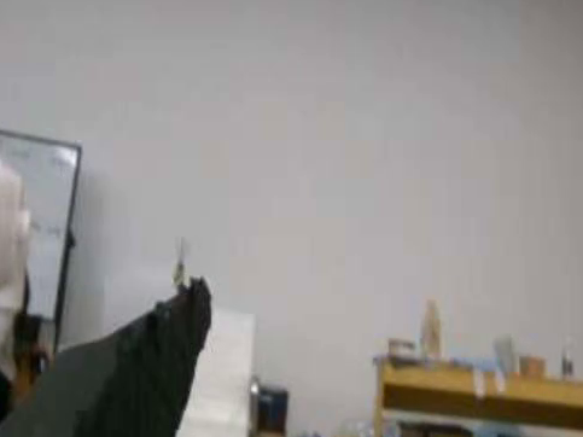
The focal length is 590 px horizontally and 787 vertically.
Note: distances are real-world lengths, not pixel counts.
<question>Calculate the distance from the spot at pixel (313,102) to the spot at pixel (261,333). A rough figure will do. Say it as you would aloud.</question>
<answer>one hundred twenty-six centimetres</answer>
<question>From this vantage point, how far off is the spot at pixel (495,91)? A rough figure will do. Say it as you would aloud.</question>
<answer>four hundred nineteen centimetres</answer>
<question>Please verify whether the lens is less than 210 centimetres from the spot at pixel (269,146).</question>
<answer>no</answer>
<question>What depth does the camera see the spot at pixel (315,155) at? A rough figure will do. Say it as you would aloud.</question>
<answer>four hundred sixteen centimetres</answer>
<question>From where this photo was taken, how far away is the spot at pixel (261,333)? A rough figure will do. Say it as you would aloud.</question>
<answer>three hundred ninety-six centimetres</answer>
